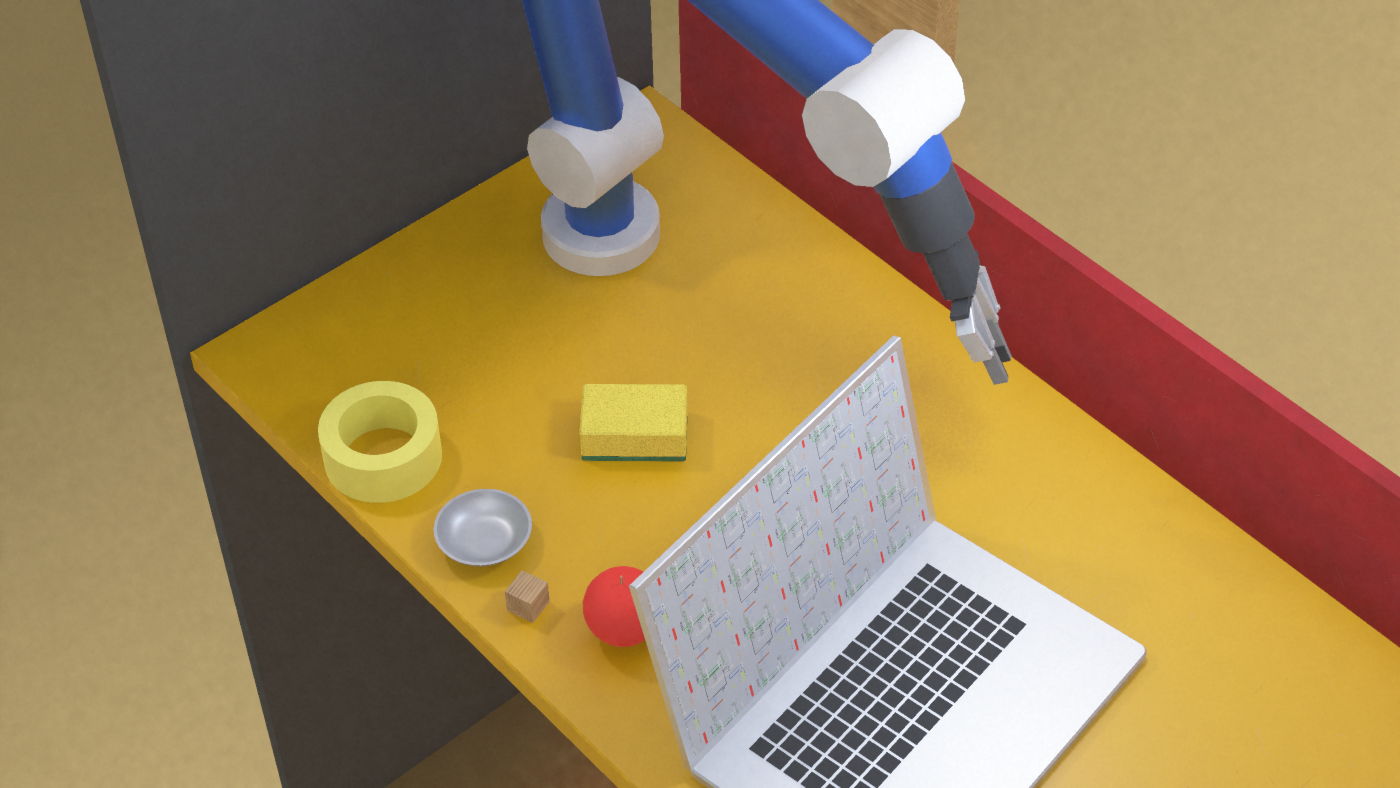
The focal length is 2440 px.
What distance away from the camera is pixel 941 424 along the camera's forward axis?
238.7 centimetres

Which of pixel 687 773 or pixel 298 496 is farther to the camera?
pixel 298 496

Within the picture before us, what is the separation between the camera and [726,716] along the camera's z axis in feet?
6.972

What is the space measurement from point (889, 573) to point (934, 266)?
30.1 centimetres

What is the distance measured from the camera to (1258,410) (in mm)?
2275

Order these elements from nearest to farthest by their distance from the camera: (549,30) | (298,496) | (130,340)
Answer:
(549,30)
(298,496)
(130,340)

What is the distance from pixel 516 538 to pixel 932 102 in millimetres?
587

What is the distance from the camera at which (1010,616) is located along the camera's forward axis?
7.267 ft

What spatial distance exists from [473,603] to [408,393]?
23.5cm

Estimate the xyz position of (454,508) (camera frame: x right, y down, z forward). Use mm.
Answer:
(-232, 108, 2304)

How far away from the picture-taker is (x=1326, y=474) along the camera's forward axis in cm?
224.5

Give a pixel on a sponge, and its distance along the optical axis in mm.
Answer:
(633, 422), 2340 mm

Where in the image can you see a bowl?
(482, 527)

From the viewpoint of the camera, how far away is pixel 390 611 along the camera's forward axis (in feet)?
9.806

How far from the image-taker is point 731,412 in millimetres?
2402

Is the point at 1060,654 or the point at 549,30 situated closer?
the point at 1060,654

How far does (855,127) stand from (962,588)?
0.468 meters

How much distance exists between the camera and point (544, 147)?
2443 millimetres

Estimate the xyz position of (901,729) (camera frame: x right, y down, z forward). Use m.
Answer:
(0.176, 0.294, 2.133)
